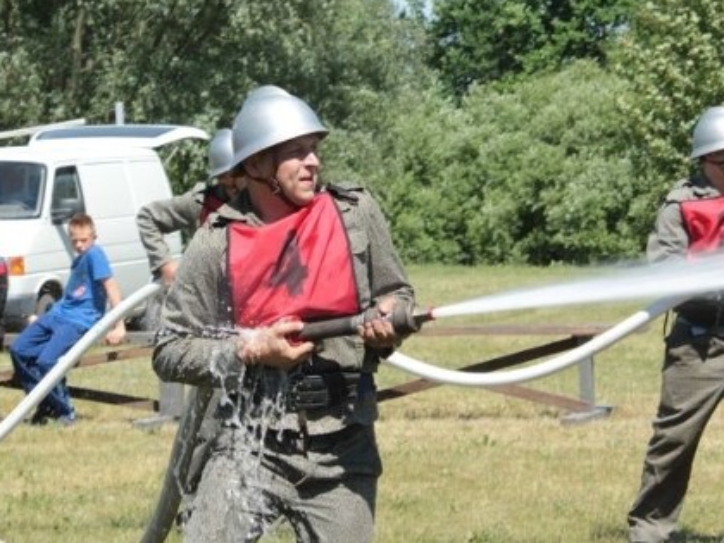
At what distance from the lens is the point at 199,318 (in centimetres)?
655

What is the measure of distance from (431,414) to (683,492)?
696cm

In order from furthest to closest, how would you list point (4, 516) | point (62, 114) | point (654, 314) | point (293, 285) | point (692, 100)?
point (692, 100) > point (62, 114) > point (4, 516) > point (654, 314) > point (293, 285)

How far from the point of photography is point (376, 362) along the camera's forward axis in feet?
22.1

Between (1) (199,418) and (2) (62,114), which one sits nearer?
(1) (199,418)

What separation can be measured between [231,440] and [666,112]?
50763 mm

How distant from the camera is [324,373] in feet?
21.3

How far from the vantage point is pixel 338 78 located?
1941 inches

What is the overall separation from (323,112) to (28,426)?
3259 cm

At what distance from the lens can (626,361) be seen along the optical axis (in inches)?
939

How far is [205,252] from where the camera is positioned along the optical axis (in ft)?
21.6

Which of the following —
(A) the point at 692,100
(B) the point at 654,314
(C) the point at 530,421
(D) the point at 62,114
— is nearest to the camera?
(B) the point at 654,314

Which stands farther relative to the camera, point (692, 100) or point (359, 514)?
point (692, 100)

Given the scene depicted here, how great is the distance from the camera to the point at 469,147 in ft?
202

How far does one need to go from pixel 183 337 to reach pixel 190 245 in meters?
0.32

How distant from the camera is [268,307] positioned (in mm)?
6441

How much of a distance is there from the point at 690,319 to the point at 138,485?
426 cm

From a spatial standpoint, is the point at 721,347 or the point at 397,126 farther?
the point at 397,126

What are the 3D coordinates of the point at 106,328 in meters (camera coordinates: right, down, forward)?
(-1.30, 0.29, 10.36)

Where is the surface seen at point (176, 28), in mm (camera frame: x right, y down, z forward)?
(-4277, -5612, 47103)

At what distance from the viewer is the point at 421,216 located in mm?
60605

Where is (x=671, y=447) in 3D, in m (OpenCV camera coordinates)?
(1.62, 0.92, 10.78)

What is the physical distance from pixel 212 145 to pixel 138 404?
5.96 meters
